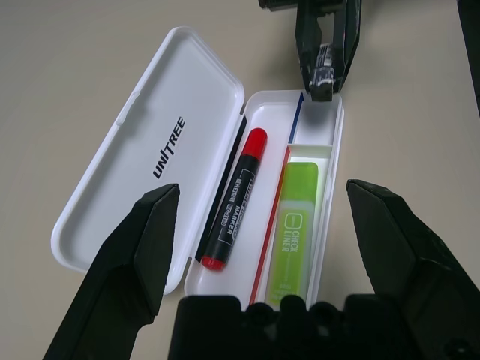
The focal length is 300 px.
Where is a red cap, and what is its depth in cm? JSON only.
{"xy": [253, 148], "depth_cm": 24.8}
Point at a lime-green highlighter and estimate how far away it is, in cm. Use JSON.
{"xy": [289, 273], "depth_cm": 18.7}
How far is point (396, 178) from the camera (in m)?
0.21
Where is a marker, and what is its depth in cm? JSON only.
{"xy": [229, 217], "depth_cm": 21.7}
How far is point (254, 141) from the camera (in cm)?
25.2
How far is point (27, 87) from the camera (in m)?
0.45
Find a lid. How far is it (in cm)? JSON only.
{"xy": [174, 130], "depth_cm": 22.5}
